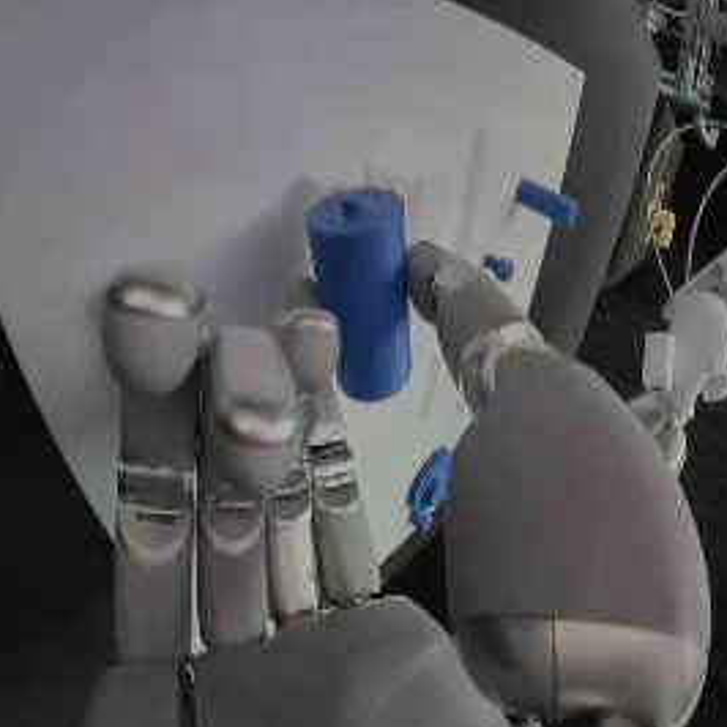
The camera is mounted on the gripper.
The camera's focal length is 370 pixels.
From where this photo was taken, how far away is the board at (118, 118) (inches)?
Somewhere near 3.3 in.
What's the distance between the point at (157, 107) and the board at (118, 118) (inches)?
Best guess: 0.5 in.
What is the distance between the camera and the point at (157, 107) (inches)?
I'd estimate 3.5 in.
camera to the point at (228, 75) longer than camera to the point at (597, 173)? Write 1 for yes and 0 for no.
0
